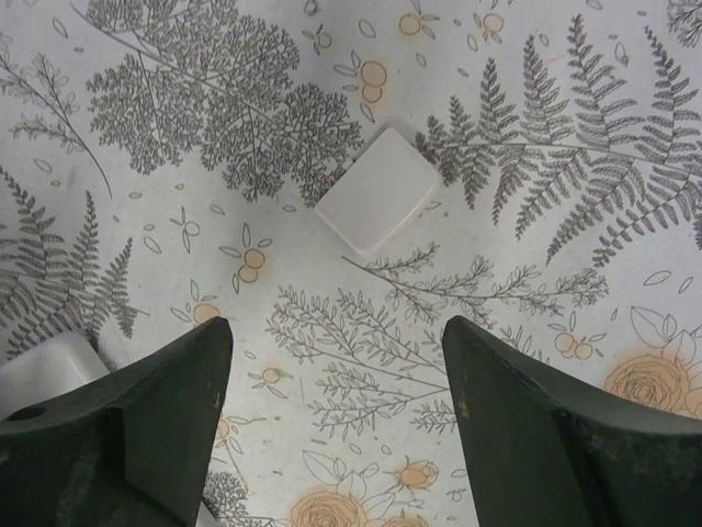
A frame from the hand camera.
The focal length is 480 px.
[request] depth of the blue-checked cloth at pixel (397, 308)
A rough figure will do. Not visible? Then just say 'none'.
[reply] none
